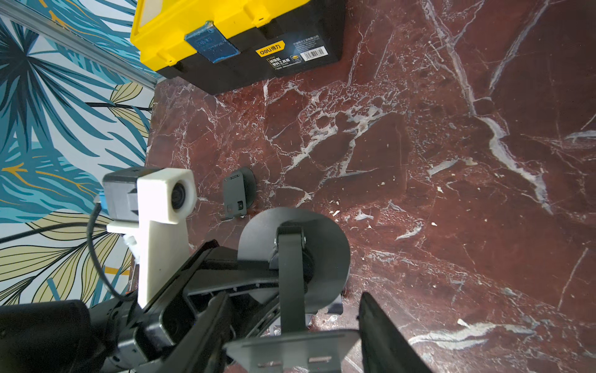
What distance separates the disc at (325, 246) from the camera? Tell me briefly. About 6 inches.
Which is more close to camera, point (185, 82) or point (527, 308)? Tell me briefly. Point (527, 308) is closer.
camera to point (513, 359) distance pls
Tell me briefly. It's 8 inches away.
Quick one: depth of point (447, 139)? Tell me briefly. Its depth is about 10 inches.
